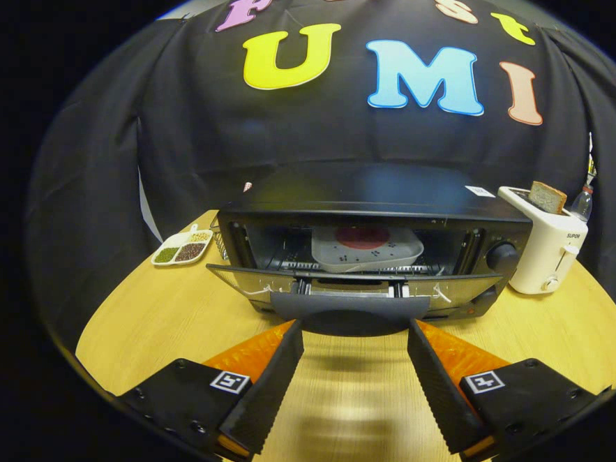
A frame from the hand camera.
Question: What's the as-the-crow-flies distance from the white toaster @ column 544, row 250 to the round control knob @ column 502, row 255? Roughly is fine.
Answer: Approximately 16 cm.

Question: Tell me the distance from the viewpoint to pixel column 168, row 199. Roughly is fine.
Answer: Approximately 83 cm.

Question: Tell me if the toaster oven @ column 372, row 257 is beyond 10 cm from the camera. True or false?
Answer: True.

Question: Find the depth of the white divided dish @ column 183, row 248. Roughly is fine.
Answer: Approximately 46 cm.

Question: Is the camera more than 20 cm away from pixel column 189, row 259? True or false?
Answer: True.

